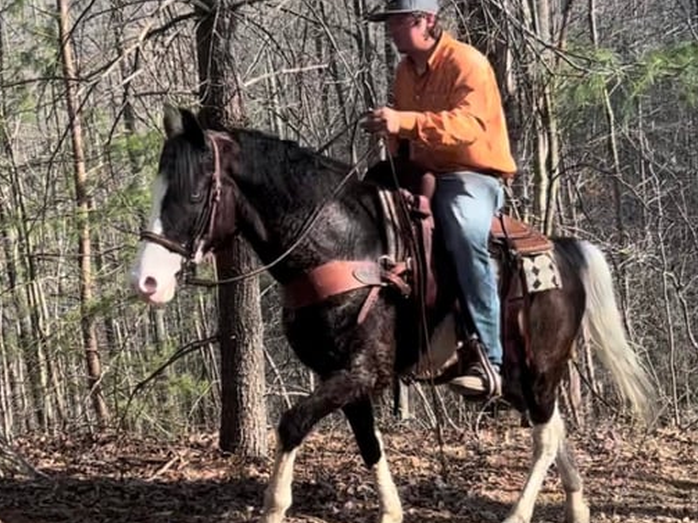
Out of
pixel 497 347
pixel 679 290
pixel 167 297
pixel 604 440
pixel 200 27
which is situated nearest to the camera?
pixel 167 297

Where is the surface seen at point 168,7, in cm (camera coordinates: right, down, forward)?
(-112, -158, 495)

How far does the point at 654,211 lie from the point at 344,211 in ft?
19.2

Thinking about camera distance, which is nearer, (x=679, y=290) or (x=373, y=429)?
(x=373, y=429)

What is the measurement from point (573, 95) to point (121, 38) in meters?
3.39

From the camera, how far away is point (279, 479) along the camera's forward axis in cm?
367

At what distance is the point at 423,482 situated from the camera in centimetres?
506

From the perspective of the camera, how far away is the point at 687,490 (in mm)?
5128

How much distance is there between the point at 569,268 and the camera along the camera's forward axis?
4559 mm

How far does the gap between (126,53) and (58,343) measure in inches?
160

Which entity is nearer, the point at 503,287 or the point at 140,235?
the point at 140,235

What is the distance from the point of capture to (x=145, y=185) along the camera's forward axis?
6271 mm

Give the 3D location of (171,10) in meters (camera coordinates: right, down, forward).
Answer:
(-1.12, -1.59, 5.03)

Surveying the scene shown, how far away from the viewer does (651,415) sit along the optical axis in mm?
4919

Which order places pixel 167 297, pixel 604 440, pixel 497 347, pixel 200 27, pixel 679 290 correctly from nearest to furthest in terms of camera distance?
pixel 167 297 → pixel 497 347 → pixel 200 27 → pixel 604 440 → pixel 679 290

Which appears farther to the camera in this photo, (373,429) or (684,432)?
(684,432)

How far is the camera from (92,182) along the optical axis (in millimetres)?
6635

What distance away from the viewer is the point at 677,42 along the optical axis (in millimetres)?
7803

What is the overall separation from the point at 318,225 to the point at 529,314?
1.33 metres

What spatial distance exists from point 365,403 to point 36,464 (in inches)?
99.8

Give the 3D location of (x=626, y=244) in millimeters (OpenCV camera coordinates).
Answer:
(2661, -160, 7653)

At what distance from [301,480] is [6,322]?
542cm

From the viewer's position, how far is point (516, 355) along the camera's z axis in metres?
4.38
